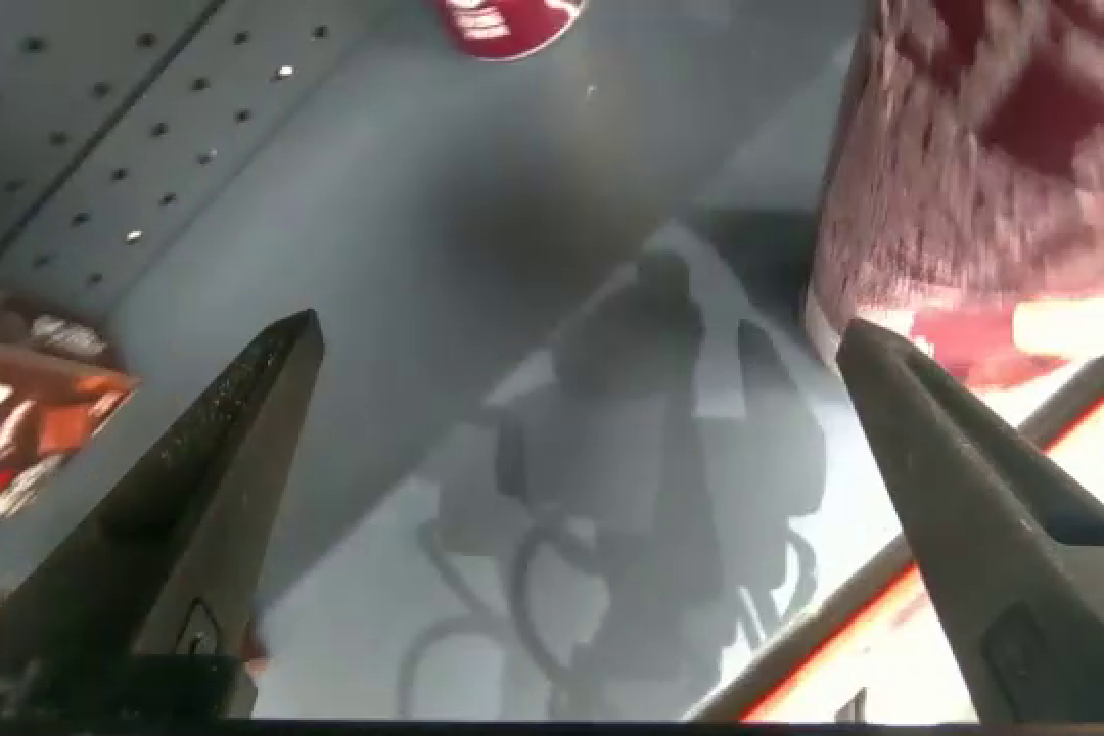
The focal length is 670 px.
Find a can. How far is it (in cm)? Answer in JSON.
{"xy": [483, 37], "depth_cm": 24.5}
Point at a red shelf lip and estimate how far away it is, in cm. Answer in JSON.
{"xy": [880, 612], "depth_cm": 18.1}
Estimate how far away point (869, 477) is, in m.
0.198
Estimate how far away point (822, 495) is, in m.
0.201
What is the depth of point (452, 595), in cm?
22.8
